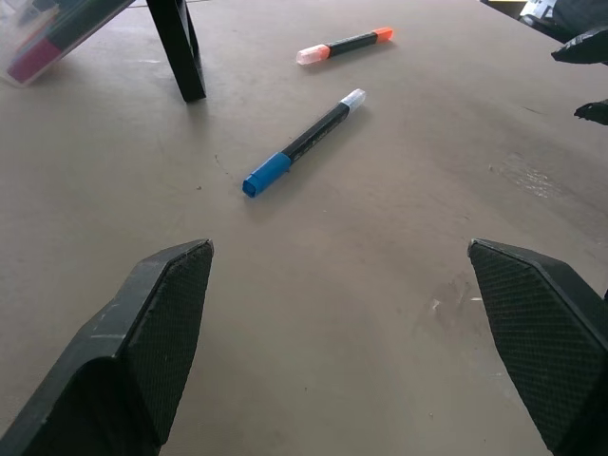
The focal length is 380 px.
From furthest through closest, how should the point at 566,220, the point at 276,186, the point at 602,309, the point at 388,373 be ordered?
the point at 566,220 > the point at 276,186 > the point at 388,373 > the point at 602,309

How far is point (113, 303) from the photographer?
0.216 ft

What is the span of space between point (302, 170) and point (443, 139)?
12.4 cm

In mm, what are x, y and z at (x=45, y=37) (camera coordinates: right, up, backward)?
(-142, 106, -203)

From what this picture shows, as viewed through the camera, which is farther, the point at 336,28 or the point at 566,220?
the point at 336,28

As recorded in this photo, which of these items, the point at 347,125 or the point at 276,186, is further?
the point at 347,125

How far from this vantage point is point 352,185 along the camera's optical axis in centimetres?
20.9

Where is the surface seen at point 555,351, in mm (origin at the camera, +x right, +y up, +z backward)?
(46, -22, -67)

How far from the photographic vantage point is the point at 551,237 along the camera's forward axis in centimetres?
22.5

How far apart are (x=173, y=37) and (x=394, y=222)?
156mm

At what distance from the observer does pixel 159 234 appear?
6.07 inches

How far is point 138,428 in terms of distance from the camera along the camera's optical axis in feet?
0.210

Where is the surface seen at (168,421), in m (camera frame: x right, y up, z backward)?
(-0.025, -0.036, -0.070)

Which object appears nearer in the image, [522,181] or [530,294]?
[530,294]

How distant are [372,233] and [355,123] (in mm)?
98

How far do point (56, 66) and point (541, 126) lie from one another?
1.207 feet

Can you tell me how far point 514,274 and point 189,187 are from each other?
0.141m

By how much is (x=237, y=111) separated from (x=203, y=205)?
0.082m

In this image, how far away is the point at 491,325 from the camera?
9.1 cm

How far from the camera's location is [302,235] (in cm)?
17.5

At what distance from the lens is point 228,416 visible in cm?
10.9

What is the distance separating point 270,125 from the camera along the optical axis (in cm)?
22.5

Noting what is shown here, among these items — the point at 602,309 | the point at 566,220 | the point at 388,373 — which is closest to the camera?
the point at 602,309
